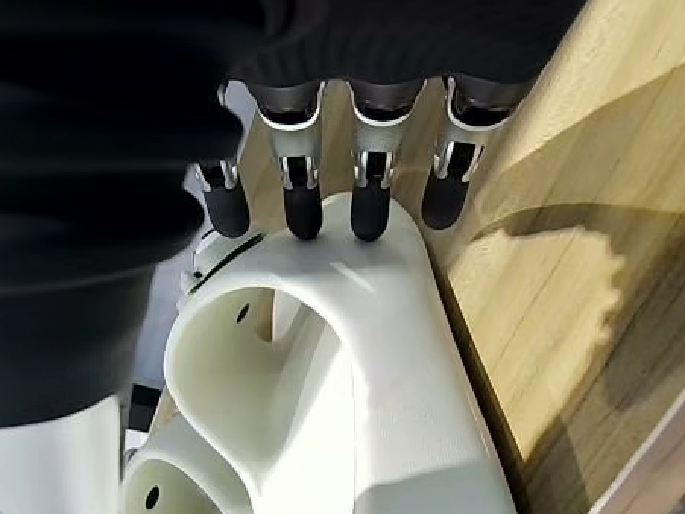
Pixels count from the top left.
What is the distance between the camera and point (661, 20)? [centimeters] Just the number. 10.1
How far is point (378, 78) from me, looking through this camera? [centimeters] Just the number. 7.8
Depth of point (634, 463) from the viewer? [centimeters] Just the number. 7.3
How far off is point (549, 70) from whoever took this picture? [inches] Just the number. 5.3
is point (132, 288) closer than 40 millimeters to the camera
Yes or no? no
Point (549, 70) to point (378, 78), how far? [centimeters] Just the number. 7.7
